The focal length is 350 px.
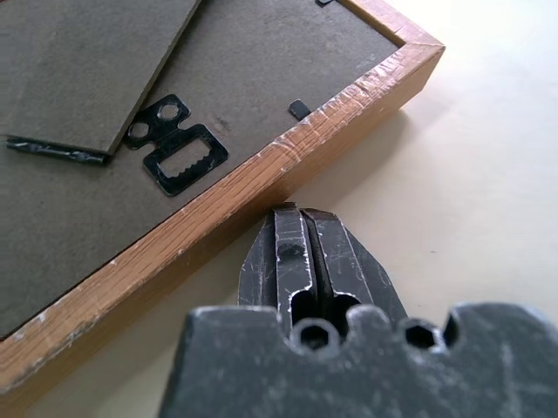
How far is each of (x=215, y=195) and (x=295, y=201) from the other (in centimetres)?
3.0

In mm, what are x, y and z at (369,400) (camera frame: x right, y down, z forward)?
(11, 23, 41)

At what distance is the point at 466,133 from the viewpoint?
0.417ft

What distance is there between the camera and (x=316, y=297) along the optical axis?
66mm

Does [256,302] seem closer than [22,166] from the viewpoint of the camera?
Yes

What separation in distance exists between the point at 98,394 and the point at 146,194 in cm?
5.5

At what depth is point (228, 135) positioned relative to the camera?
0.333ft

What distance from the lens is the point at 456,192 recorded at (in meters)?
0.118

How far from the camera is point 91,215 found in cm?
9.2

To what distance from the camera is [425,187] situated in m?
0.119

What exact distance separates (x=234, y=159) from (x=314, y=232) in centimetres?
3.3

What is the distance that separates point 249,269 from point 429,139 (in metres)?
0.090

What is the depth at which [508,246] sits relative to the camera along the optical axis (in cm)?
11.0

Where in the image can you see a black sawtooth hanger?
(178,156)

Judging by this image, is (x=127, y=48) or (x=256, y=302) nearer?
(x=256, y=302)

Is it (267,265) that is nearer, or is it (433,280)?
(267,265)

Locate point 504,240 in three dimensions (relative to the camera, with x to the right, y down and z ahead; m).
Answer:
(0.075, 0.011, 0.111)

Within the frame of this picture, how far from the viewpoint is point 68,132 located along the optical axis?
4.00 inches
